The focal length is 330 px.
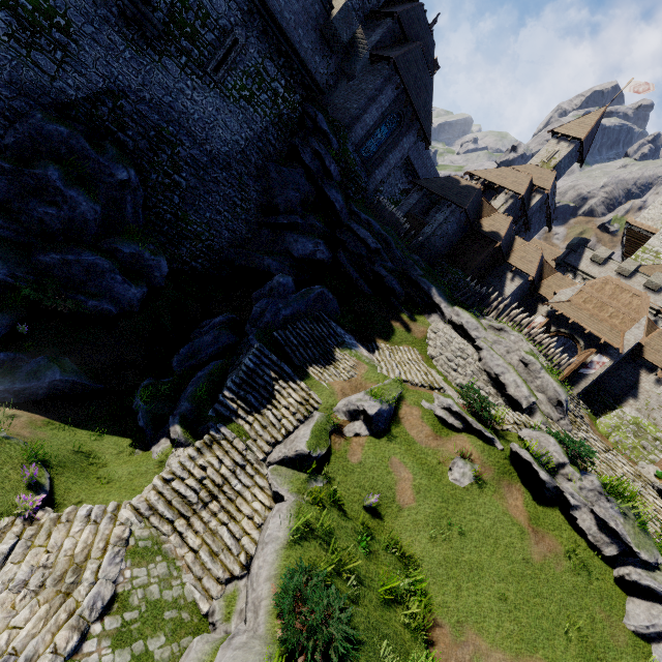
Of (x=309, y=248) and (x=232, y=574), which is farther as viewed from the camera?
(x=309, y=248)

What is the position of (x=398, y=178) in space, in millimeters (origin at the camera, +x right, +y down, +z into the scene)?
(8725, -19647, 42625)

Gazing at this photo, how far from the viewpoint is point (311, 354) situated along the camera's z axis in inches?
690

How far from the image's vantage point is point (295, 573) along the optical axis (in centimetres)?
776

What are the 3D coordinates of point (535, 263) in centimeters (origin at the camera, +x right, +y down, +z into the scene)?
(1852, -614, 3000)

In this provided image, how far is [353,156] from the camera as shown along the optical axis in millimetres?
23172

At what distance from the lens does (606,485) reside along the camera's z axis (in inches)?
496

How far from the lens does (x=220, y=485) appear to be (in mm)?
11023

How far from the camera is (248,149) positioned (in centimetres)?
1988

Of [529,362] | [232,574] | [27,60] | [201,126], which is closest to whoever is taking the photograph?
[232,574]

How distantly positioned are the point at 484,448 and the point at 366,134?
21.1 meters

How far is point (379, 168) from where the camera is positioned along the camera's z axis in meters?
25.1

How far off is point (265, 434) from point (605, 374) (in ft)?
92.8

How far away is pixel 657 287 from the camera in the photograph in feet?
116

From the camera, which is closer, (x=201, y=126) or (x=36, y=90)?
(x=36, y=90)

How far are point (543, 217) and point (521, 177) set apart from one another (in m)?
6.32

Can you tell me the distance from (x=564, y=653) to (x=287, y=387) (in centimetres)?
1245

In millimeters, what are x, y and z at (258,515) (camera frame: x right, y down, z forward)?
(-2386, 6040, 10828)

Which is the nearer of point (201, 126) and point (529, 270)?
point (201, 126)

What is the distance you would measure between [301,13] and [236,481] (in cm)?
2211

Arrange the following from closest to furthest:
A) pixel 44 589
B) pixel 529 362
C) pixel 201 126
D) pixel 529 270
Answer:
pixel 44 589, pixel 201 126, pixel 529 362, pixel 529 270

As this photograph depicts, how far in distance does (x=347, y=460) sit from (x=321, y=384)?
405cm

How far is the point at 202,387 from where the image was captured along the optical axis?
44.0ft
